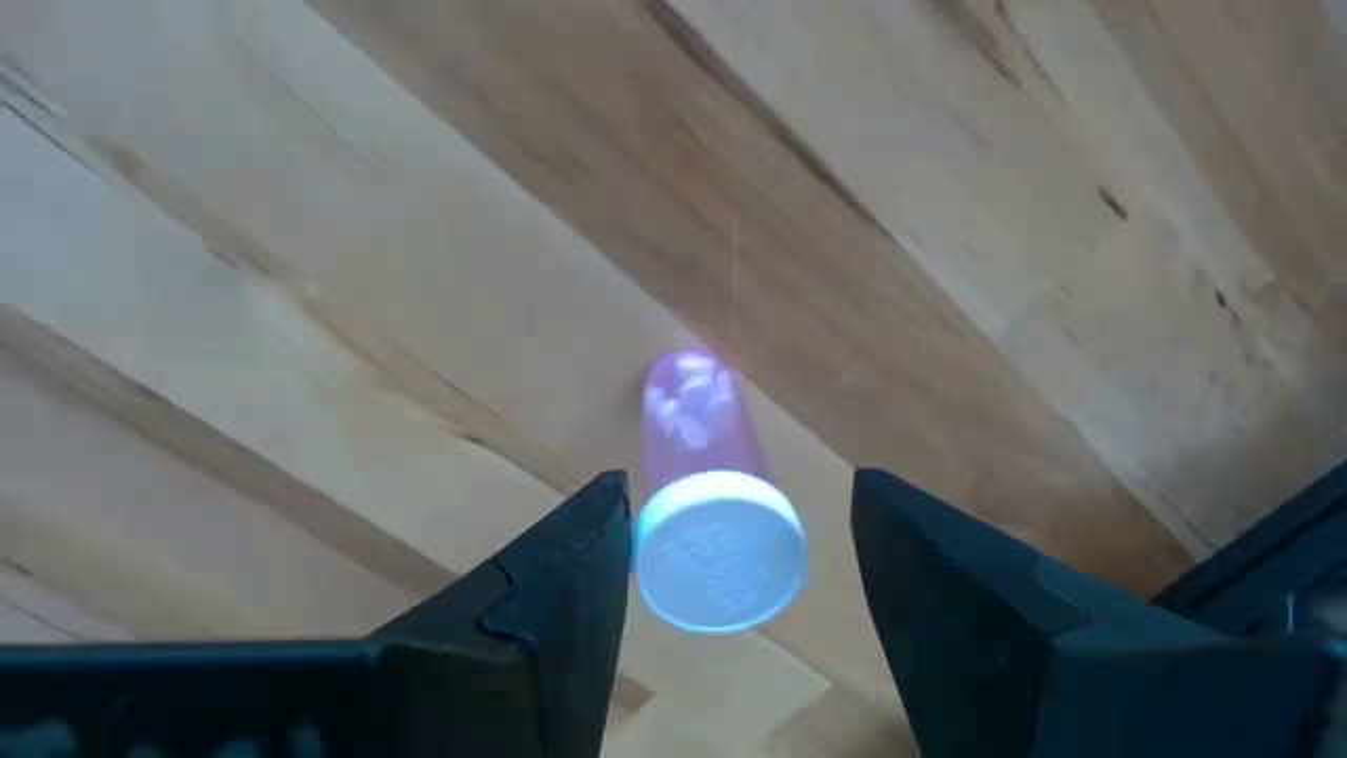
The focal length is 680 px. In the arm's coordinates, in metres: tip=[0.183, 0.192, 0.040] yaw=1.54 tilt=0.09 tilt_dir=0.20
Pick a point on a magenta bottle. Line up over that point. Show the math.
Magenta bottle: pixel (710, 502)
Where the gripper would land: (753, 495)
Error right in the picture ~ -0.007 m
Error up in the picture ~ 0.007 m
Picture right, in the arm's axes = (cos(yaw), sin(yaw)) = (cos(1.54), sin(1.54)) = (0.031, 1.000)
Picture up, in the arm's axes = (-sin(yaw), cos(yaw)) = (-1.000, 0.031)
Move = error right * picture right + error up * picture up = -0.007 * (0.031, 1.000) + 0.007 * (-1.000, 0.031) = (-0.007, -0.007) m
Target = tip + move = (0.183, 0.192) + (-0.007, -0.007) = (0.176, 0.185) m
Length of the move = sqrt((-0.007)**2 + (-0.007)**2) = 0.010 m
Lined up to begin with (within 0.02 m)? 0.010 < 0.02, so yes
